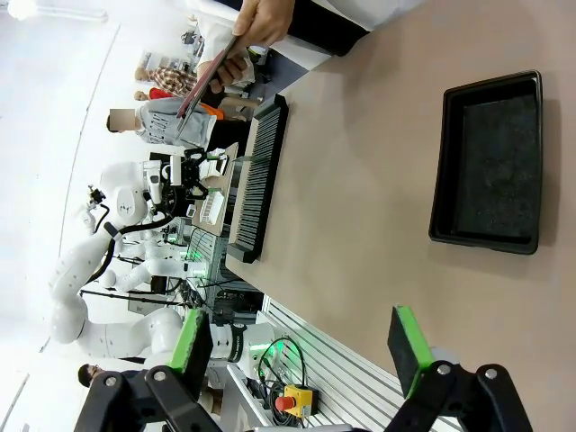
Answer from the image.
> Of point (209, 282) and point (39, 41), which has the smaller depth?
point (209, 282)
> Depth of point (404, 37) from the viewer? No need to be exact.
47 cm
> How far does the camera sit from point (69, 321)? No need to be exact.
76 cm
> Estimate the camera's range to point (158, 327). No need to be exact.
87 cm
